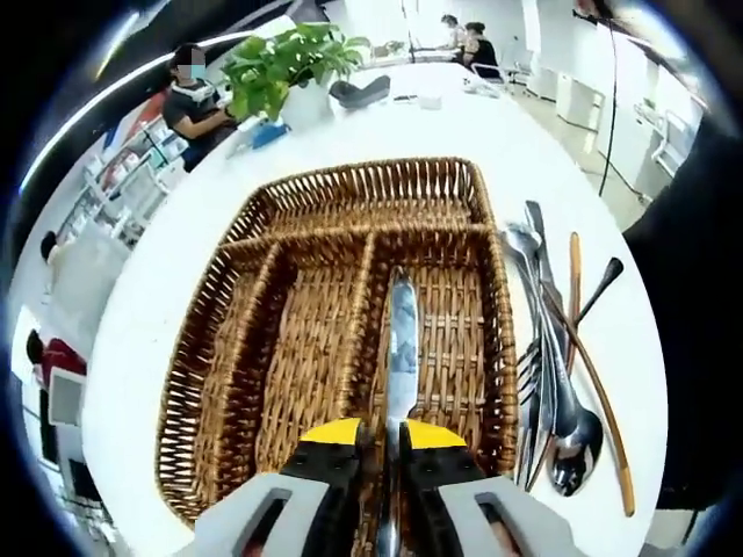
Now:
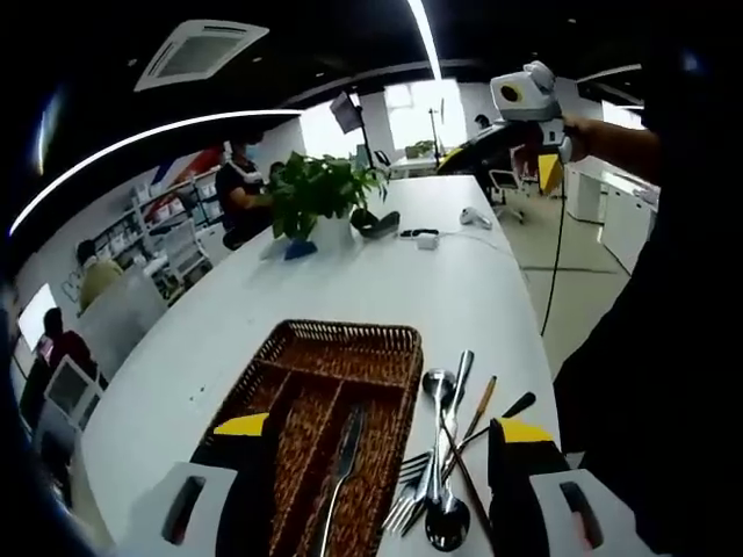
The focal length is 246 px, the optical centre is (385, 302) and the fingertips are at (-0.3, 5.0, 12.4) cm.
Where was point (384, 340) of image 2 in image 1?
[419, 180]
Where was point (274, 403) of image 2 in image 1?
[256, 299]
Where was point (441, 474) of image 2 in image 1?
[565, 373]
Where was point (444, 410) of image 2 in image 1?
[535, 269]
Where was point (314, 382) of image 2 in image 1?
[317, 253]
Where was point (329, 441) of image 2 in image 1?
[366, 348]
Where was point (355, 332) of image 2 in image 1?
[371, 174]
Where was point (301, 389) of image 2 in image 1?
[296, 273]
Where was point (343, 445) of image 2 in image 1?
[390, 350]
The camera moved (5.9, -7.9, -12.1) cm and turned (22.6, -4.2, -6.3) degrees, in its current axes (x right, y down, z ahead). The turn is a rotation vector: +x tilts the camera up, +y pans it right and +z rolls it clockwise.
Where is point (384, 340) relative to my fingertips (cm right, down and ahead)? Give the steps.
Same point in image 1: (419, 180)
Lens distortion: small
Without the rotation = (419, 180) rotated by (-22.6, 4.2, 6.3) degrees = (440, 290)
Shift in x = 440 - 384 = 56 px
Pixels from centre = 440 - 385 = 55 px
Depth = (focal length * move right - pixels from centre * move ahead) / shift = (246 * 5.9 - 55 * (-12.1)) / 56 = (1451.4 - (-665.5)) / 56 = 2116.9 / 56 = 37.8 cm
Right of the camera = (x - centre x) * depth / focal length = (384 - 385) * 37.8 / 246 = -0.2 cm
Down from the camera = (y - centre y) * depth / focal length = (340 - 302) * 37.8 / 246 = 5.8 cm
Offset = (right, down, depth) - fingertips = (-0.2, 5.8, 37.8) - (-0.3, 5.0, 12.4) = (0.1, 0.8, 25.4) cm
Between the fingers? no
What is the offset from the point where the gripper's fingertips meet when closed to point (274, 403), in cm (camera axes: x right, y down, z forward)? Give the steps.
Same point in image 1: (256, 299)
Lens distortion: too large to triangulate
Estimated depth ~ 28.1 cm
Right of the camera ~ -14.7 cm
Down from the camera ~ 13.3 cm
Offset = (right, down, depth) - fingertips = (-14.7, 13.3, 28.1) - (-0.3, 5.0, 12.4) = (-14.4, 8.3, 15.7) cm
Between the fingers? no
